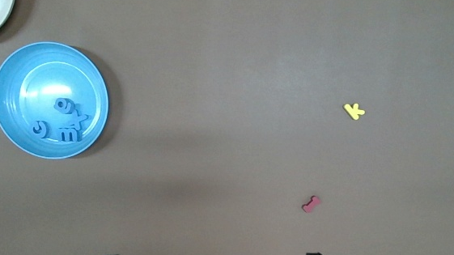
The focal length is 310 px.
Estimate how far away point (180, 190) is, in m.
0.573
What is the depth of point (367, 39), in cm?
54.0
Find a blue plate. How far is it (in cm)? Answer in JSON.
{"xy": [50, 100], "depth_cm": 55.0}
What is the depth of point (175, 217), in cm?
57.8
